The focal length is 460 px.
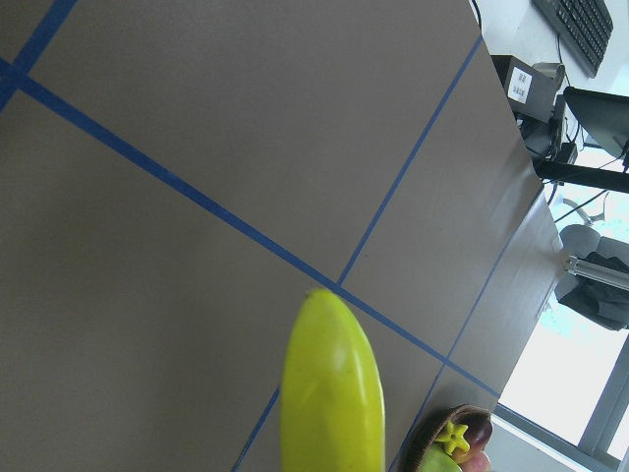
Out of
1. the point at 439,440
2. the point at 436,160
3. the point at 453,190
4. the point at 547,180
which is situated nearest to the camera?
the point at 436,160

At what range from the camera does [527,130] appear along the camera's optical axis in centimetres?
94.4

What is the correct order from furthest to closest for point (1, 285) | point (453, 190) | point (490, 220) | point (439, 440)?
point (439, 440) > point (490, 220) > point (453, 190) > point (1, 285)

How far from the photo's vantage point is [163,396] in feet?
1.439

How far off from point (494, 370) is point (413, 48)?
79.9 centimetres

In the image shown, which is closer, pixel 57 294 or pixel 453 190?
pixel 57 294

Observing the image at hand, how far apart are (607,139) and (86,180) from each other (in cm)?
94.6

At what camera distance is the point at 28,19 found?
0.282 meters

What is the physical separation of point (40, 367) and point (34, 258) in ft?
0.296

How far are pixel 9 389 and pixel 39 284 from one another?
85 mm

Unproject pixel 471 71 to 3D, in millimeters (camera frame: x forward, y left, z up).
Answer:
(625, -215, 229)

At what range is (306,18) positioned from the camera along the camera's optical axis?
420mm

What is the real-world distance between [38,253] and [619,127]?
91.7 cm

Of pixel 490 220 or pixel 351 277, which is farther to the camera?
pixel 490 220

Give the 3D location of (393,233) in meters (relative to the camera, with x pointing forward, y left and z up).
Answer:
(0.618, -0.107, 0.006)

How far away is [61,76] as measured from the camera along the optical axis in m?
0.304

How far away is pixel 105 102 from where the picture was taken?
32.7cm

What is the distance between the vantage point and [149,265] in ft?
1.272

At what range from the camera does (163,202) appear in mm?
380

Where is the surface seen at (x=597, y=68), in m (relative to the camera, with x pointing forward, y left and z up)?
(1.154, -0.718, 0.431)

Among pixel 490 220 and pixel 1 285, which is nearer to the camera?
pixel 1 285

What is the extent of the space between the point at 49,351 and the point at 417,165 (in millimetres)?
464

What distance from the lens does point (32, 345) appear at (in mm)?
343
